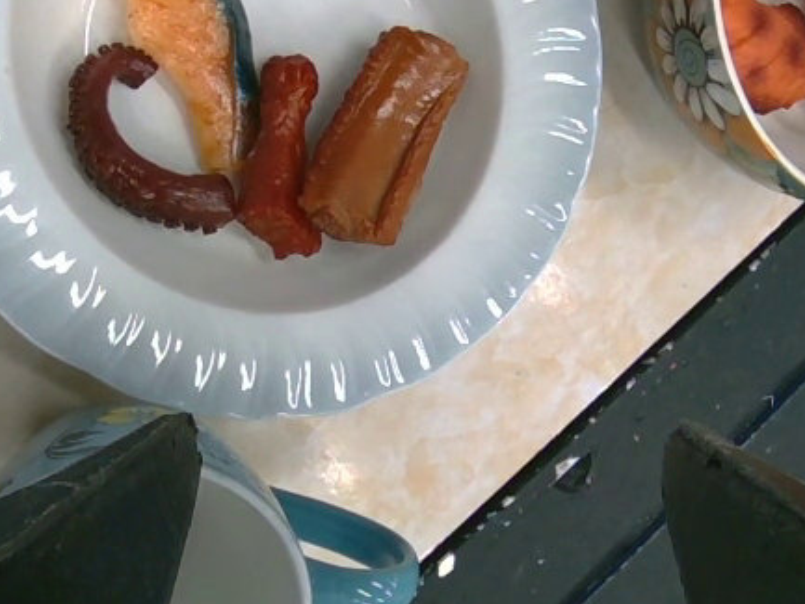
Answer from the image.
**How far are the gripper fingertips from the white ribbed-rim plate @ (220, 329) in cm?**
11

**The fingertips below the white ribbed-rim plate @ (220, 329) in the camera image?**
yes

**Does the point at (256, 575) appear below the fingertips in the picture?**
yes

